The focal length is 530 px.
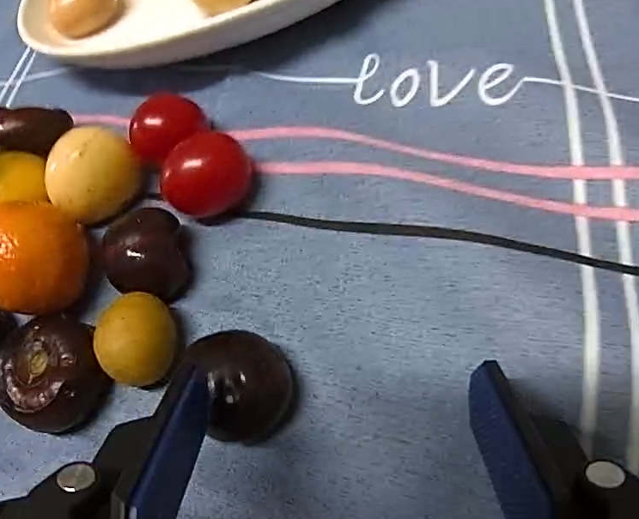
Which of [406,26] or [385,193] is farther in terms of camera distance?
[406,26]

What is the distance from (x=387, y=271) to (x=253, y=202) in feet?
0.18

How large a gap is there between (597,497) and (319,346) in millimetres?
95

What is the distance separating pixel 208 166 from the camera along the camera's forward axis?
0.559ft

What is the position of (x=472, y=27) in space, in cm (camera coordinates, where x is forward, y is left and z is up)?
(20.0, -6.4, 9.8)

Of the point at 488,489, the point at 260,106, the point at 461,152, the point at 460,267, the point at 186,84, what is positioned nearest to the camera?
the point at 488,489

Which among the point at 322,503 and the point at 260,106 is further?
the point at 260,106

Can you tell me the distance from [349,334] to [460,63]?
0.379ft

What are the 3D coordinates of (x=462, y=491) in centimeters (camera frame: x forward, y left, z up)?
(12.1, -3.6, -5.9)

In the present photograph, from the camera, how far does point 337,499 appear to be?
0.419 feet

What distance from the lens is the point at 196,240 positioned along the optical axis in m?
0.18

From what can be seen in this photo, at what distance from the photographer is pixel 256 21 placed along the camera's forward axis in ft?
0.65

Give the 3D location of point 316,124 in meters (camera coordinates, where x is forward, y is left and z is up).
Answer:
(0.194, 0.001, 0.051)

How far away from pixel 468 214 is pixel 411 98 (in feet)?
0.19

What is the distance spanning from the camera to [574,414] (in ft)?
0.40

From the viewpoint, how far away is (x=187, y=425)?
106mm

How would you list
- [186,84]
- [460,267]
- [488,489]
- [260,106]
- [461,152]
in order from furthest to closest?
1. [186,84]
2. [260,106]
3. [461,152]
4. [460,267]
5. [488,489]

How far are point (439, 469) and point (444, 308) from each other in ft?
0.15

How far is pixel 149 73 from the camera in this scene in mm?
239

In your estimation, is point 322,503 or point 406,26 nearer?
point 322,503

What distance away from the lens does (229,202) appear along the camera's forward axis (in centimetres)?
17.6

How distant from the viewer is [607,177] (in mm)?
151

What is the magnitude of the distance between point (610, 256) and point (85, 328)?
166mm
